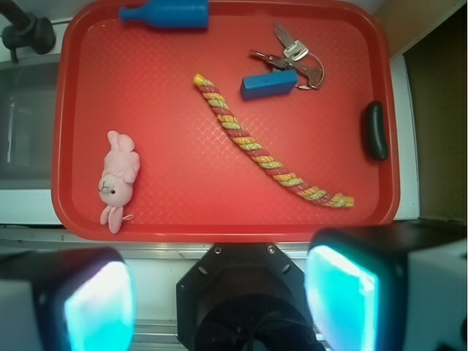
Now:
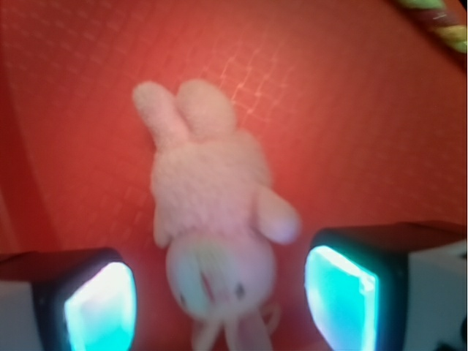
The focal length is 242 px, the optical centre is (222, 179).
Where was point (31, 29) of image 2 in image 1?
[90, 92]
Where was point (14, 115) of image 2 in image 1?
[73, 120]
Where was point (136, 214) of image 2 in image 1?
[100, 169]
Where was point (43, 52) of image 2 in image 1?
[91, 103]
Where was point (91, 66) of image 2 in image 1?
[106, 114]
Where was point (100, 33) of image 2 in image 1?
[113, 104]
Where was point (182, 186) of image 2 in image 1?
[111, 160]
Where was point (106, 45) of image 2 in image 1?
[113, 109]
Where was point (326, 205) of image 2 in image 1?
[167, 191]
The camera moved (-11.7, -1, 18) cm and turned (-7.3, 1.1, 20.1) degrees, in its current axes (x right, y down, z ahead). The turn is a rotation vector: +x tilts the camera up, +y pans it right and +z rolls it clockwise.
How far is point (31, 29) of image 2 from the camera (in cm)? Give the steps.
Match in image 1: (90, 92)
Lens distortion: too large to triangulate
Estimated depth ≈ 10.2 cm
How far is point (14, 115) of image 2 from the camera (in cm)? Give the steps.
Match in image 1: (73, 120)
Lens distortion: too large to triangulate
Estimated depth ≈ 10.0 cm
